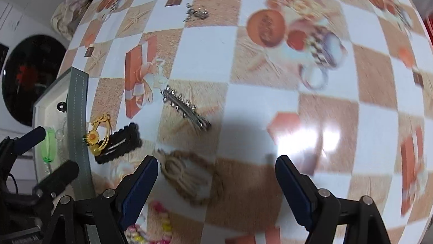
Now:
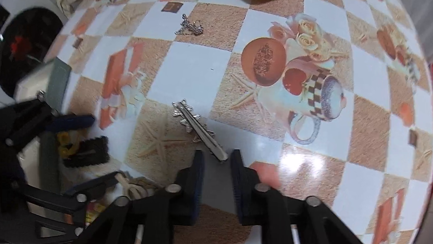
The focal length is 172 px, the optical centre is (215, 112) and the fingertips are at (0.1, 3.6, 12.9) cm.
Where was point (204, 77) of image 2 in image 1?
[218, 51]
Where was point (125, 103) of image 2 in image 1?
[149, 88]
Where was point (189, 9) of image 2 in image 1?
out of view
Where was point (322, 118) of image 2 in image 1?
[328, 66]
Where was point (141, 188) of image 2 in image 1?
[176, 160]
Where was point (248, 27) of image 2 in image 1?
[246, 4]
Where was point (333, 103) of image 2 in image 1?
[334, 53]
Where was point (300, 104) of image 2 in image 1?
[306, 57]
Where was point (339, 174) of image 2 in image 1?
[356, 114]
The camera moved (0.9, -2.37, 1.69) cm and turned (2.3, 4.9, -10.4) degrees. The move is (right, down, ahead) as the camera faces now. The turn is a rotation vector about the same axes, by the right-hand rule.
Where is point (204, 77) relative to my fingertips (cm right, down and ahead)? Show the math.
Same point in image 1: (218, 51)
Lens distortion: too large to triangulate
Depth ≈ 15.0 cm
Right of the camera = (x - centre x) * depth / focal length = (204 - 215) * 15.0 / 172 = -1.0 cm
Down from the camera = (y - centre y) * depth / focal length = (77 - 112) * 15.0 / 172 = -3.1 cm
From the fingertips = (right, down, depth) - fingertips = (-1.0, -3.1, 15.0) - (0.1, 3.6, 12.9) = (-1.1, -6.7, 2.1) cm
Is that point where the fingertips would close? no
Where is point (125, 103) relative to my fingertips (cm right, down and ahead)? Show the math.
Same point in image 1: (149, 88)
Lens distortion: large, but it mostly cancels out here
With the camera's turn undone = (149, 88) rotated by (-2.3, -4.9, 10.4) degrees = (137, 81)
Parallax in y = 81 - 103 = -22 px
Pixels from centre = 81 - 112 = -31 px
Depth = (focal length * move down - pixels from centre * move ahead) / parallax = (172 * (-2.37) - (-31) * 1.69) / (-22) = (-407.64 - (-52.39)) / (-22) = -355.25 / (-22) = 16.1 cm
Right of the camera ≈ -9.4 cm
Down from the camera ≈ -1.0 cm
From the fingertips = (right, down, depth) - fingertips = (-9.4, -1.0, 16.1) - (0.1, 3.6, 12.9) = (-9.5, -4.6, 3.2) cm
Is that point where the fingertips would close? no
